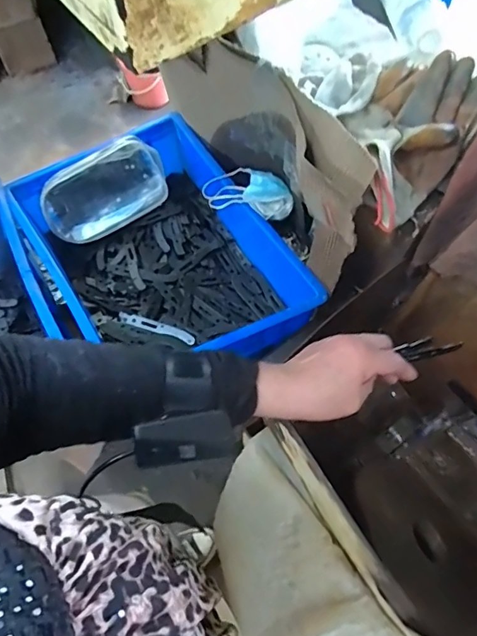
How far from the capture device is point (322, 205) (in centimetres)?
52.7

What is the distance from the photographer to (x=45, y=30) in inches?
71.17

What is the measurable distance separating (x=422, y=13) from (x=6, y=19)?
66.35 inches

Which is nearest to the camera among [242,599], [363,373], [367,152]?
[363,373]

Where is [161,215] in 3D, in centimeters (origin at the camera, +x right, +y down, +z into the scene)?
(-13.0, -17.4, 78.6)

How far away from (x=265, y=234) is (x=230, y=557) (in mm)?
442

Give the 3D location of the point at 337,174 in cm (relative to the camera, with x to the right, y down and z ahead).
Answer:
(10.2, -14.8, 48.0)

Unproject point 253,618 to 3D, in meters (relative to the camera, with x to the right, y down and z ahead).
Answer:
(0.018, 0.345, 0.518)

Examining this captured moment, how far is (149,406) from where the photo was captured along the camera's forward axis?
1.104 ft

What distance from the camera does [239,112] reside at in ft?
2.010

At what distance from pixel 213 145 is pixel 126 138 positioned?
13.3 cm

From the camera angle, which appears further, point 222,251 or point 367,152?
point 222,251

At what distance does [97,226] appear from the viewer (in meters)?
0.750

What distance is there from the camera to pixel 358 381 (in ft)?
1.257

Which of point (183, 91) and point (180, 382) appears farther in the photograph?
point (183, 91)

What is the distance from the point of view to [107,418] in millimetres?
322

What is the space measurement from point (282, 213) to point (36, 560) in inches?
22.33

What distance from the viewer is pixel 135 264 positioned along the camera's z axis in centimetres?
73.3

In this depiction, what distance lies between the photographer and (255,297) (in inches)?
28.18

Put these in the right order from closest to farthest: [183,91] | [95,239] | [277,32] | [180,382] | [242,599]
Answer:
[180,382] < [242,599] < [277,32] < [183,91] < [95,239]

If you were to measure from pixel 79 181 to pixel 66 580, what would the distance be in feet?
2.096

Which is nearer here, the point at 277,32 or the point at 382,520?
the point at 382,520

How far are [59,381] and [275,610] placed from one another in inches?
15.25
